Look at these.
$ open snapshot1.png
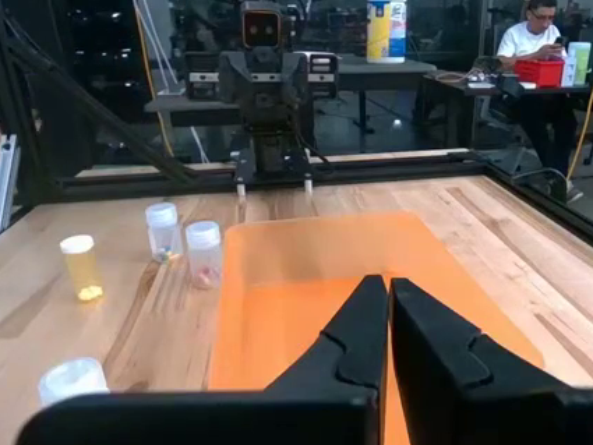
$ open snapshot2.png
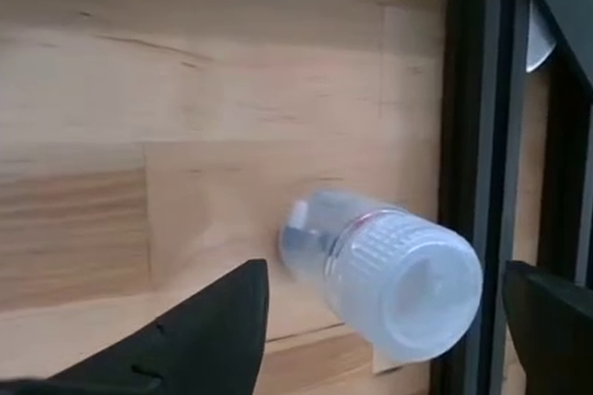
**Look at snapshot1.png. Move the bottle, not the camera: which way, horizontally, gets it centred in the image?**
right

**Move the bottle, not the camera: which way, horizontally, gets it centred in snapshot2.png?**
left

